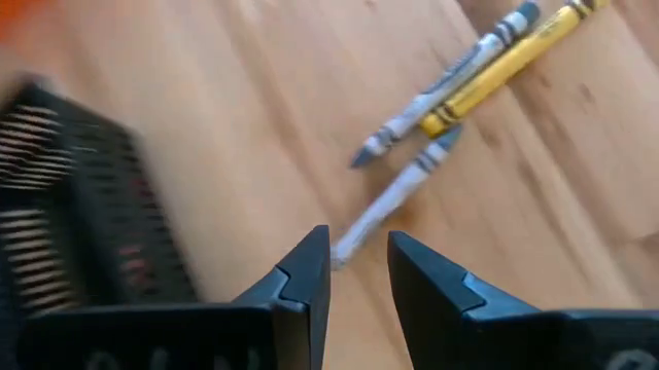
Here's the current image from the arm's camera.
### Which way would a fan aimed from the yellow crayon at <511, 62> at the grey crayon at <396, 195> push the air, right or left as seen by the camera?
Left.

### If you sort the grey crayon at <396, 195> and the yellow crayon at <511, 62> by negative x ascending, which is at index 0, the yellow crayon at <511, 62> or the grey crayon at <396, 195>?
The yellow crayon.

